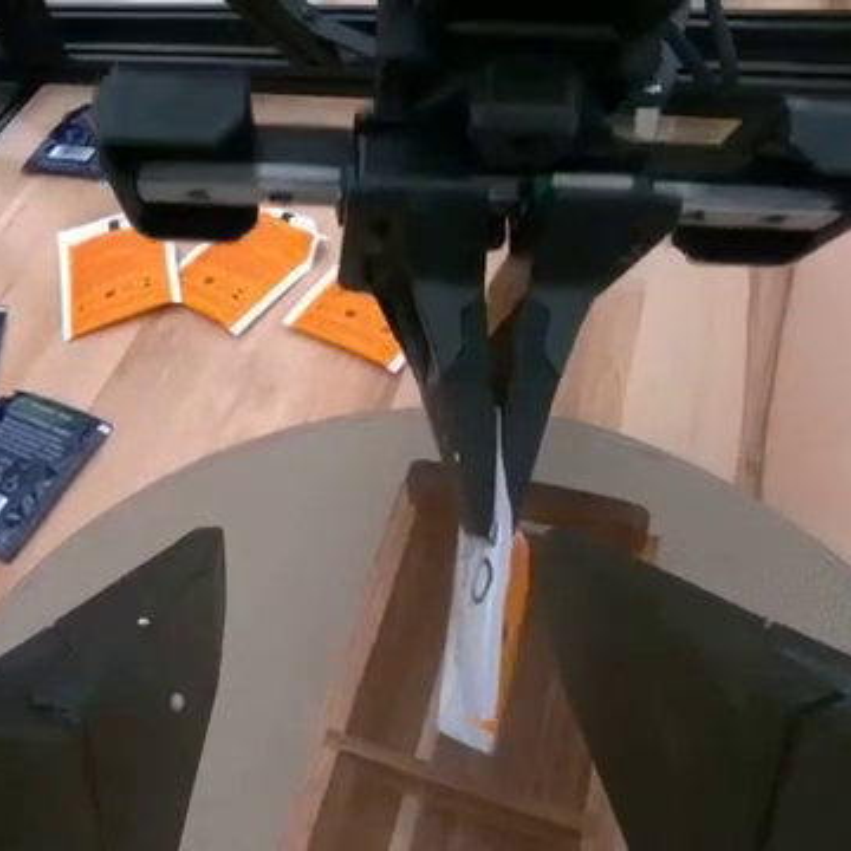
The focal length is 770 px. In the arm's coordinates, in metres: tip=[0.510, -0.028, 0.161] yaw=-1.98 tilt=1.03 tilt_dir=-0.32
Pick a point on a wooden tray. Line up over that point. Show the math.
Wooden tray: pixel (481, 814)
Going straight down, the gripper lands at: (428, 771)
Gap right in the image ≈ 0.013 m
Gap up in the image ≈ -0.007 m
Image right, in the arm's axes = (cos(yaw), sin(yaw)) = (cos(-1.98), sin(-1.98)) = (-0.398, -0.917)
Image up, in the arm's axes = (-sin(yaw), cos(yaw)) = (0.917, -0.398)
Move = gap right · image right + gap up · image up = 0.013 · (-0.398, -0.917) + (-0.007) · (0.917, -0.398) = (-0.012, -0.009) m
New position = tip + move = (0.510, -0.028) + (-0.012, -0.009) = (0.498, -0.037) m
Distance to move = √((-0.012)² + (-0.009)²) = 0.015 m
Lined up before the move (within 0.02 m)? 0.015 < 0.02, so yes
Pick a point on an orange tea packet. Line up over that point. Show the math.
Orange tea packet: pixel (339, 315)
Going straight down, the gripper lands at: (428, 771)
Gap right in the image ≈ -0.026 m
Gap up in the image ≈ 0.218 m
Image right, in the arm's axes = (cos(yaw), sin(yaw)) = (cos(-1.98), sin(-1.98)) = (-0.398, -0.917)
Image up, in the arm's axes = (-sin(yaw), cos(yaw)) = (0.917, -0.398)
Move = gap right · image right + gap up · image up = -0.026 · (-0.398, -0.917) + 0.218 · (0.917, -0.398) = (0.210, -0.063) m
New position = tip + move = (0.510, -0.028) + (0.210, -0.063) = (0.720, -0.091) m
Distance to move = √(0.210² + (-0.063)²) = 0.219 m
Lined up before the move (within 0.02 m)? 0.219 ≥ 0.02, so no
